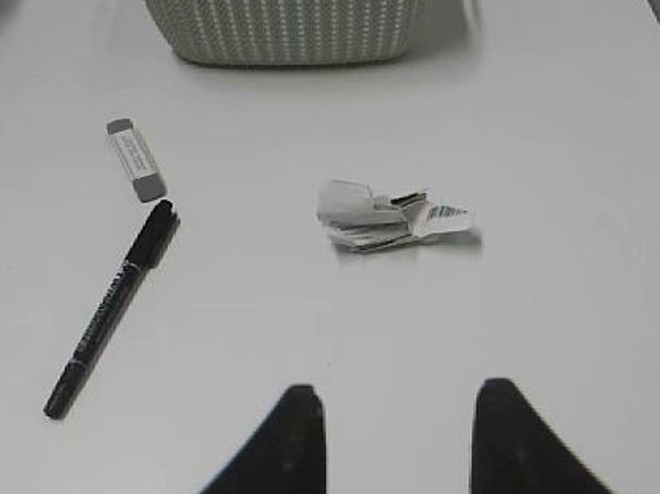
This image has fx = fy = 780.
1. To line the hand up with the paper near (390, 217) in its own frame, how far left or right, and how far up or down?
left: 0.2 centimeters / down: 6.6 centimeters
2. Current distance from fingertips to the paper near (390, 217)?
29.8 centimeters
